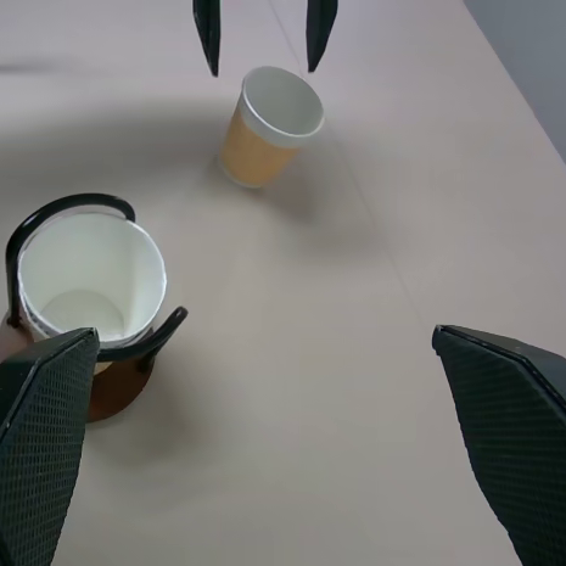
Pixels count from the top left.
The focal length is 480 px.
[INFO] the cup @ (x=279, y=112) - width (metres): 0.066
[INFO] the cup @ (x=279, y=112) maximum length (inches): 4.0
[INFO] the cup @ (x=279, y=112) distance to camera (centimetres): 43.2
